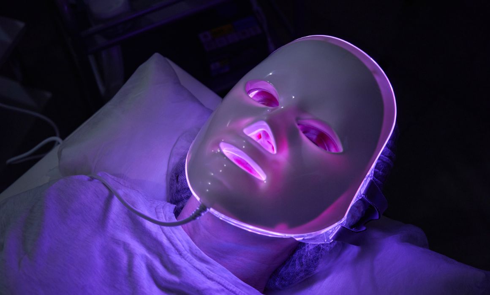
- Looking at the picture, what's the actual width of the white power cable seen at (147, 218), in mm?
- 4 mm.
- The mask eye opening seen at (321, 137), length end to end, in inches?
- 2.1 in.
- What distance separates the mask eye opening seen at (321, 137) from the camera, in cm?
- 66.4 cm.
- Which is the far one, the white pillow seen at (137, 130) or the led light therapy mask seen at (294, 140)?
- The white pillow.
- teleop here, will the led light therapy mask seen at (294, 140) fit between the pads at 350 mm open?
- Yes.
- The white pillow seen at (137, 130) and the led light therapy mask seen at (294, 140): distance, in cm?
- 28.8 cm.
